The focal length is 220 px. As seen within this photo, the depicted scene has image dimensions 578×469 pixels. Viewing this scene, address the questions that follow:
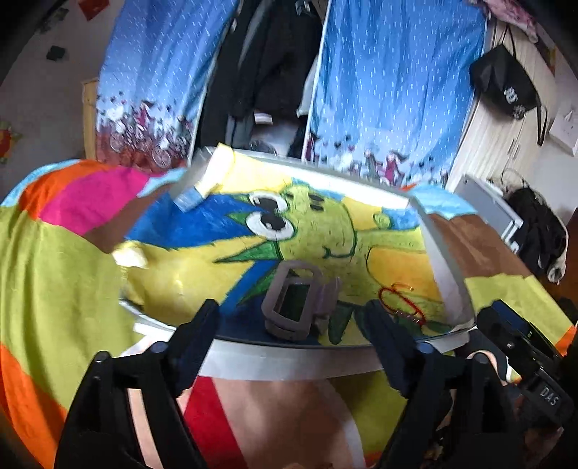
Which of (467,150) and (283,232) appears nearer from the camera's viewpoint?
(283,232)

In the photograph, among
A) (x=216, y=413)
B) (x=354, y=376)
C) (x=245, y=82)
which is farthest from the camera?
(x=245, y=82)

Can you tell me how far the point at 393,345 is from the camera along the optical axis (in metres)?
0.073

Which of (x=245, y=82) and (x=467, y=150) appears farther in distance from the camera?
(x=467, y=150)

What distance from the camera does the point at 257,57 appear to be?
0.563 m

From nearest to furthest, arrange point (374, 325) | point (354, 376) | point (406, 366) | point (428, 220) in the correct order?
point (406, 366)
point (374, 325)
point (354, 376)
point (428, 220)

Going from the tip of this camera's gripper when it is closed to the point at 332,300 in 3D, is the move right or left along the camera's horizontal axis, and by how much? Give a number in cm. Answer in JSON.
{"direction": "right", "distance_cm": 3.1}

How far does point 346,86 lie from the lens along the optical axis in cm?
61.4

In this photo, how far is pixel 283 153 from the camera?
118.7cm

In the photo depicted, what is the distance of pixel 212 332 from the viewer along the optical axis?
0.303 ft

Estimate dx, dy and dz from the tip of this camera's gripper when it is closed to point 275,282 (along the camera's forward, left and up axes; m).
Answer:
(0.037, 0.011, 0.005)

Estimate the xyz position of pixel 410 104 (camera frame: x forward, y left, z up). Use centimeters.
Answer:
(61.5, -44.5, 51.5)

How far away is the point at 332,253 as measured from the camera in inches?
9.53

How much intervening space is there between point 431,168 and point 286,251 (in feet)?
2.669

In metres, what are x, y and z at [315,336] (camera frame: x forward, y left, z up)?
(0.165, -0.020, -0.075)

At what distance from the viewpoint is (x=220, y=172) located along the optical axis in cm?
27.4

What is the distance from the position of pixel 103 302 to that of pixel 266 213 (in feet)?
0.686

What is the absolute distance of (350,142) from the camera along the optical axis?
2.475 ft

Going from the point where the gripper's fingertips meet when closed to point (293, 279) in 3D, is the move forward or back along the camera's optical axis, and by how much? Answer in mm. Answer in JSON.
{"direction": "forward", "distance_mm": 49}

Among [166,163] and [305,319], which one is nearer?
[305,319]

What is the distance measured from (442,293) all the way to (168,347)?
0.300 meters

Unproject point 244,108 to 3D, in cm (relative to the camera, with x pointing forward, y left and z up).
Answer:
(70.9, 17.1, 50.4)

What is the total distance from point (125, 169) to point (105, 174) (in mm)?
57

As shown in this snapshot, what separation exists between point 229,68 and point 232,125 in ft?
0.801

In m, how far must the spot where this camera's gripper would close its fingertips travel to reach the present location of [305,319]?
0.028

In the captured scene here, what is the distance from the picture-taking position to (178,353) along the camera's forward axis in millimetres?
65
